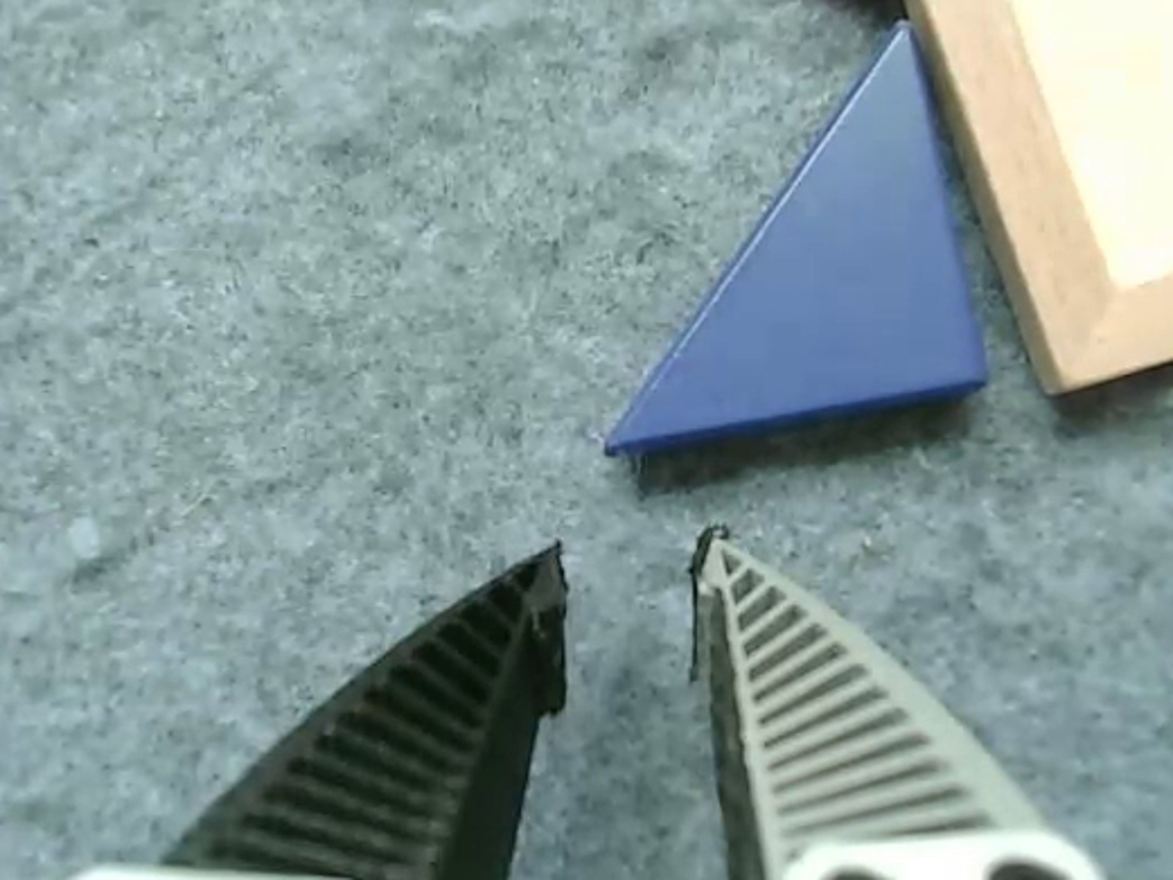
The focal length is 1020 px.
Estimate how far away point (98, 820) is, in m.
0.145
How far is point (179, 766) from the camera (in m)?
0.143
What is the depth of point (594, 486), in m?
0.138
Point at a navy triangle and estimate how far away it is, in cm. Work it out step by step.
Position in the image: (824, 305)
Edge pixels: (753, 235), (970, 389)
Apparent size = √((970 − 753)² + (389 − 235)²) = 266 px
Real size ≈ 3.2 cm
Depth = focal length × real size / apparent size = 1020 × 3.2 / 266 = 12.3 cm
